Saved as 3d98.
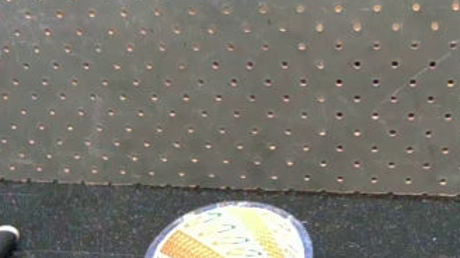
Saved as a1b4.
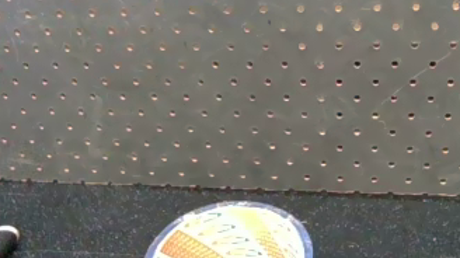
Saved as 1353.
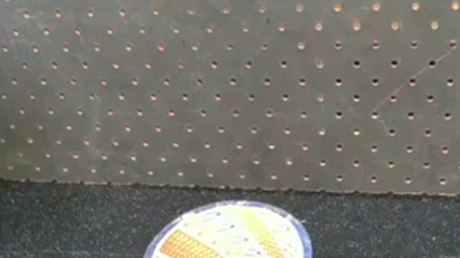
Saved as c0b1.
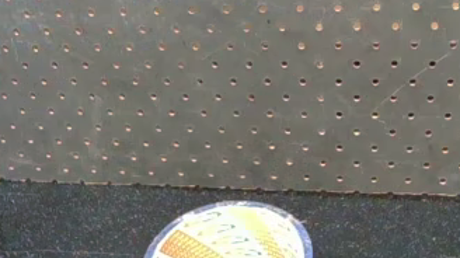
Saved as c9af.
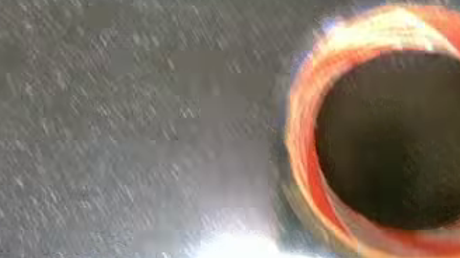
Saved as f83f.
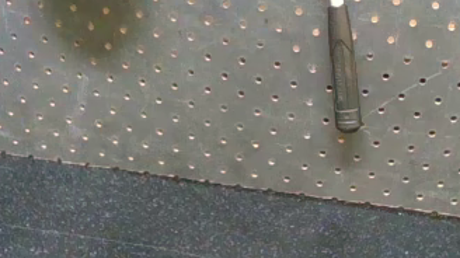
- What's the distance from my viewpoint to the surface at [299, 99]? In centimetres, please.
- Maybe 33.6 centimeters.
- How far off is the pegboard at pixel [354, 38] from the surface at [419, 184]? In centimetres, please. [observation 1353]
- ~12.4 centimeters
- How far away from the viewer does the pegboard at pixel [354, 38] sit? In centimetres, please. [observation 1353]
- It's roughly 30.6 centimeters from the lens.
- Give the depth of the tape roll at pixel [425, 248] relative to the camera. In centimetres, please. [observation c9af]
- Looks like 13.3 centimeters.
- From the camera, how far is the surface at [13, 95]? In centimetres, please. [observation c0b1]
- 41.3 centimeters or so.
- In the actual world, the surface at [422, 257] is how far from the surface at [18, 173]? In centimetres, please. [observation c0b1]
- Best guess: 35.2 centimeters.
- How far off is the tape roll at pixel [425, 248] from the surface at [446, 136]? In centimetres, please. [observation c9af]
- I get 5.8 centimeters.
